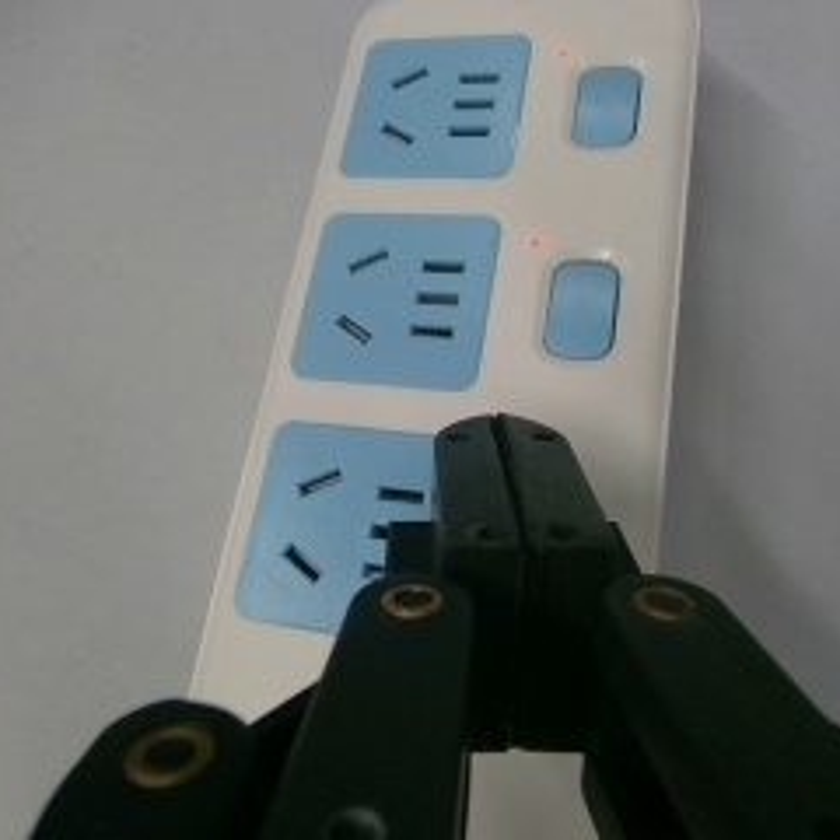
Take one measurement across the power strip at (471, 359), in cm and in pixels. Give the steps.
Physical span: about 6.9 cm
Edges: (286, 314), (670, 407)
Span in the image = sqrt((670 - 286)^2 + (407 - 314)^2) = 395 px
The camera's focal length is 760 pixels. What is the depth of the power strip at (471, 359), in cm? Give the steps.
Depth = focal length * physical span / span in the image = 760 * 6.9 / 395 = 13.3 cm
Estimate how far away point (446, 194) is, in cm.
14.1
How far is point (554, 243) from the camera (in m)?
0.132
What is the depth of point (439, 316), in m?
0.133
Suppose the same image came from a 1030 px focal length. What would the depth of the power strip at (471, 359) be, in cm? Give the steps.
Depth = focal length * physical span / span in the image = 1030 * 6.9 / 395 = 18.0 cm
